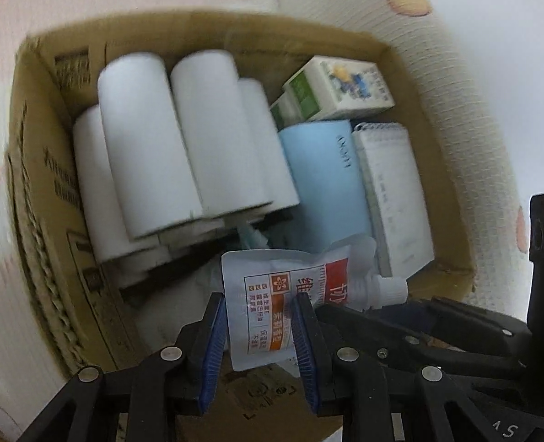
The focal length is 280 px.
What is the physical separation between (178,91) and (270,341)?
15.7 centimetres

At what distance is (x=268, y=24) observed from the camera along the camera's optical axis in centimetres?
16.1

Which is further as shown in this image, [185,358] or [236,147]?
[236,147]

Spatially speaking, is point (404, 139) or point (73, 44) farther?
point (404, 139)

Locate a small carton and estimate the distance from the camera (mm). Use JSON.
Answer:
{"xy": [342, 87], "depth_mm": 207}

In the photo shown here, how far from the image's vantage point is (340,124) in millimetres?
221

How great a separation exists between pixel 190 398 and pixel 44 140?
0.143m

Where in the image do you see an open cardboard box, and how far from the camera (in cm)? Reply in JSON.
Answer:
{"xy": [36, 245], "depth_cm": 8.1}

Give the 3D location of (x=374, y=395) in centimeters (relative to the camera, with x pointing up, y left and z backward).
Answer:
(-4.5, -2.7, -6.0)

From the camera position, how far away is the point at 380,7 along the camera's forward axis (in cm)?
22.7

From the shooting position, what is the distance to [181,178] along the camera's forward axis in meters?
0.148

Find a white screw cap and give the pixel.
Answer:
(383, 291)

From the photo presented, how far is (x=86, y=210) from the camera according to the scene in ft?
0.540

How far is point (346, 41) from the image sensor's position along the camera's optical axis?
207 millimetres

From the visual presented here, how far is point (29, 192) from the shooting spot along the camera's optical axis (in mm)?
83

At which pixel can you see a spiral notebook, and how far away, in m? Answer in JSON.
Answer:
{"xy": [392, 195], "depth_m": 0.227}

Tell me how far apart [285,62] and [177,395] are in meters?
0.237

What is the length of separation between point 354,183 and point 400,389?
0.587 feet

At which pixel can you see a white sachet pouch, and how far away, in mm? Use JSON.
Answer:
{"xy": [265, 291], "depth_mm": 129}

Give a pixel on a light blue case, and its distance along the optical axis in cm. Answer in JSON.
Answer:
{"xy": [324, 181], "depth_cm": 21.5}

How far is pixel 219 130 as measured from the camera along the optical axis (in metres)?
0.159

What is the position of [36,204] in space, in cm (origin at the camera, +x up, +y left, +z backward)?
(0.8, 9.9, -8.8)

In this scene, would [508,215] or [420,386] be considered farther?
[508,215]
